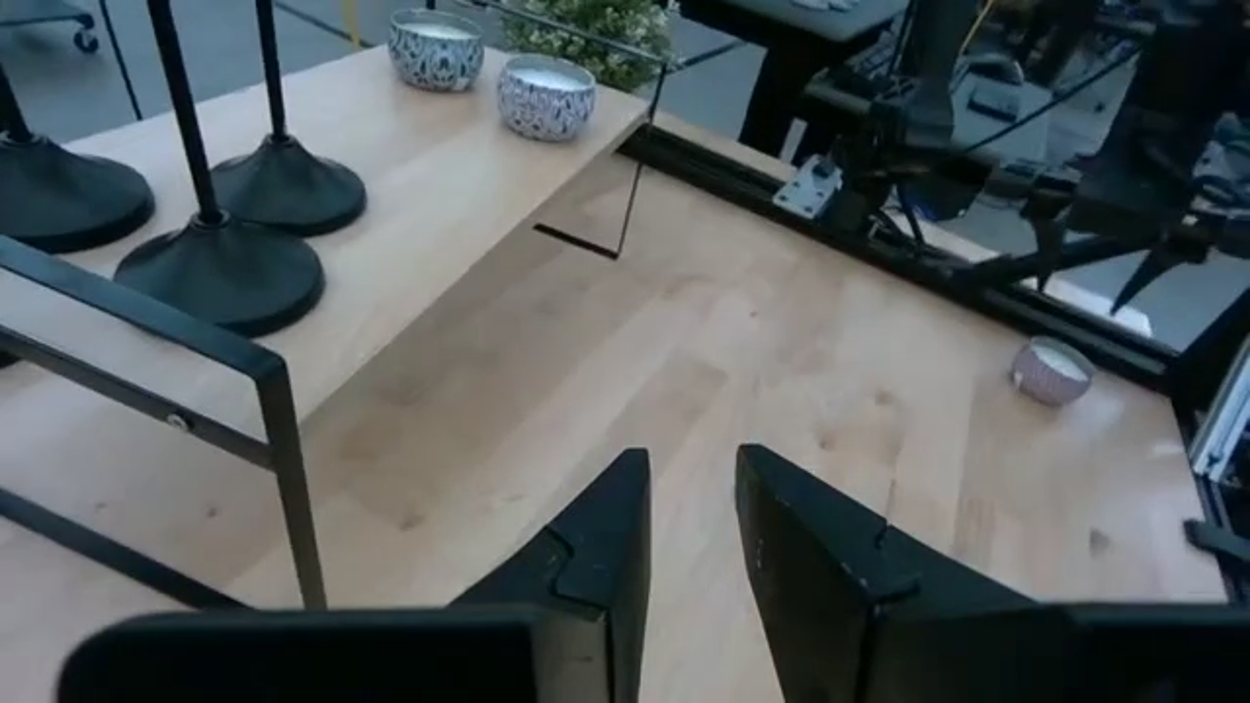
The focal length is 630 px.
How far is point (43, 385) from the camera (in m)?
0.359
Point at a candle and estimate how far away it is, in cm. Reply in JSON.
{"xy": [536, 77], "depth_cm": 39.2}
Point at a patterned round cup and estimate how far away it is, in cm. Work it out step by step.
Position in the image: (436, 38)
Edges: (389, 50), (483, 50)
Apparent size = 483 − 389 = 94 px
Actual size ≈ 6.0 cm
Depth = focal length × actual size ÷ apparent size = 630 × 6.0 ÷ 94 = 40.2 cm
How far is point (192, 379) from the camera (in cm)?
20.5
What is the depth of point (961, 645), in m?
0.045
